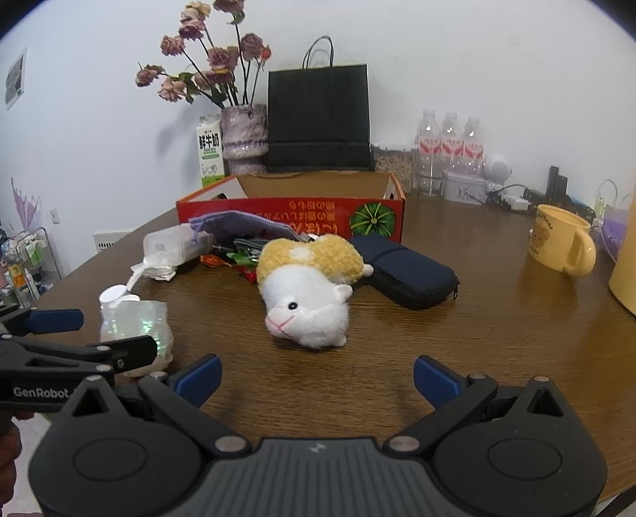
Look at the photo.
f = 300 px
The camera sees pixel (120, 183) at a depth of 95.5 cm.
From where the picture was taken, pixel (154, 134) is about 83.5 cm away.
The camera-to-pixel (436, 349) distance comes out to 22.5 cm.
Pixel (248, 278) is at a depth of 32.0 cm.
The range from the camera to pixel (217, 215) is 32.3 cm.
